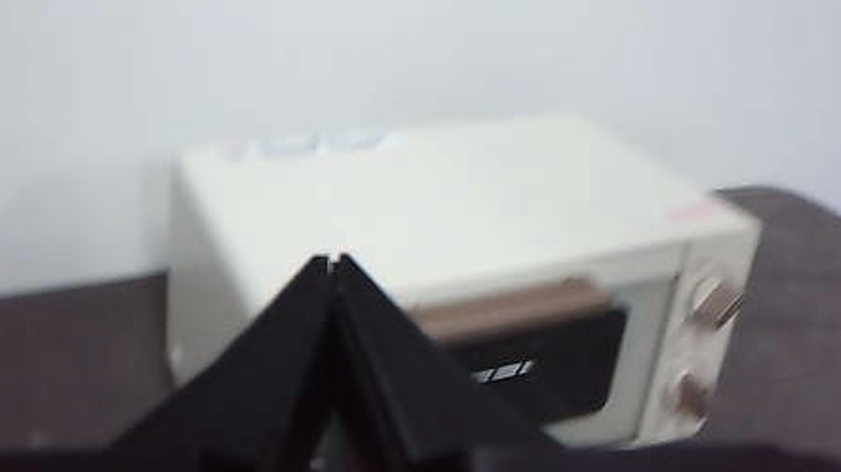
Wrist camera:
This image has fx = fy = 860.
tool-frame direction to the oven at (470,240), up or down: down
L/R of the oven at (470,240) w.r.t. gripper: right
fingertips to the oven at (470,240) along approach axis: 14.6in
